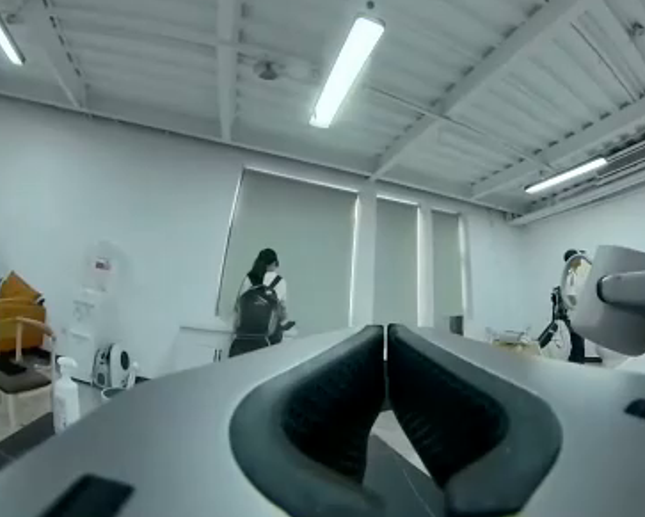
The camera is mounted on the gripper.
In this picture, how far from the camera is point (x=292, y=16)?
Depth: 71.6 in.

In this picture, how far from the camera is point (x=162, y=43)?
Depth: 87.5 in.

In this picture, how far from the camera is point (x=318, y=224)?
Depth: 175.4 in.

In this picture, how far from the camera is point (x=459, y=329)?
Depth: 190.3 in.

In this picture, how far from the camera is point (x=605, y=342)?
Depth: 8.1 in.

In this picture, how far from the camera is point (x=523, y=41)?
Depth: 53.8 in.

